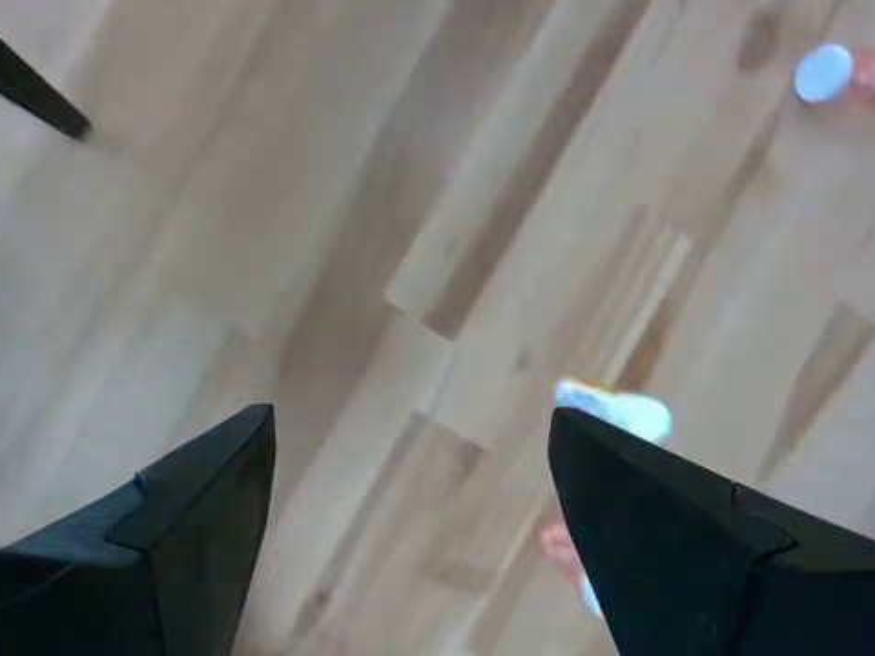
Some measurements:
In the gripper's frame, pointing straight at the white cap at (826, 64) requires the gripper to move up.
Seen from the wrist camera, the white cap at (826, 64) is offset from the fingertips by 22.6 cm to the right.
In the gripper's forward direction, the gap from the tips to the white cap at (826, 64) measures 23.7 cm.
